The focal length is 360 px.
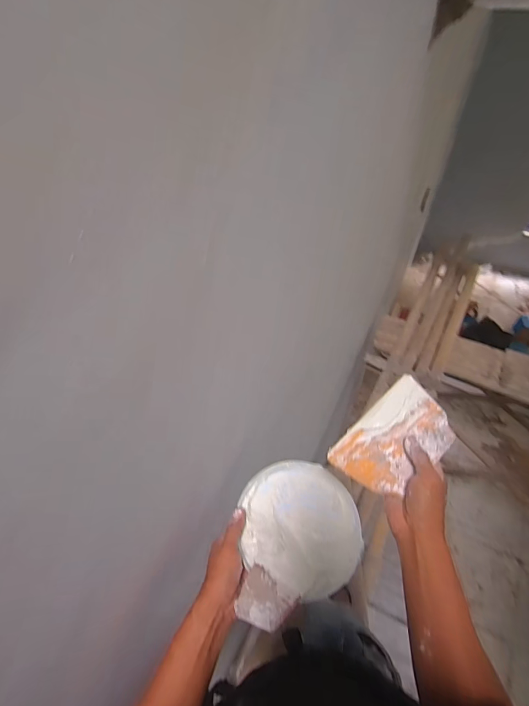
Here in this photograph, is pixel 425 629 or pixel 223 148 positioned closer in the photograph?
pixel 223 148

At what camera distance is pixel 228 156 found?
11.90 inches

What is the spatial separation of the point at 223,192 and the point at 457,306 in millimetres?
1868

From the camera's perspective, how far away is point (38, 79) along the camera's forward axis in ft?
0.539

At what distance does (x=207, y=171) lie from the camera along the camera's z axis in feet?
0.945

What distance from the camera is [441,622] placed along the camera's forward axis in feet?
1.214

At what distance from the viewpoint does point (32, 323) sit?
0.185 metres

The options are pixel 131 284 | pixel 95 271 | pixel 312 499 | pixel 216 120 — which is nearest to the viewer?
pixel 95 271

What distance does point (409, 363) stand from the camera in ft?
5.737

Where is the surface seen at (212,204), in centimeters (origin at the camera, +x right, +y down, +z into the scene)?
(-4.4, -12.6, 30.4)

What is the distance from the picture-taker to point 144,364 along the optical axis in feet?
0.992

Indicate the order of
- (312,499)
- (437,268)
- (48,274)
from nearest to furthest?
(48,274) < (312,499) < (437,268)

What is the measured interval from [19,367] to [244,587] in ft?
1.373

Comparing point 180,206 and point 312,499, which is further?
point 312,499

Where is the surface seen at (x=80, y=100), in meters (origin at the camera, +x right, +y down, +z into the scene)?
(-0.096, -0.131, 0.186)

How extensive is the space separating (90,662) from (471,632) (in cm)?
37.5

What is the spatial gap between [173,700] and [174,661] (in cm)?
3.2

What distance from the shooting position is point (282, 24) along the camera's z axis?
12.05 inches

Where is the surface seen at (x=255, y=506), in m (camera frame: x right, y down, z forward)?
(-0.013, 0.230, 0.538)

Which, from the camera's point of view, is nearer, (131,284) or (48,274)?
(48,274)

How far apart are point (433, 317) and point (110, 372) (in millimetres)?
1876

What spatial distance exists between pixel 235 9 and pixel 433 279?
200.9 centimetres

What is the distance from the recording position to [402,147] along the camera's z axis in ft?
4.458
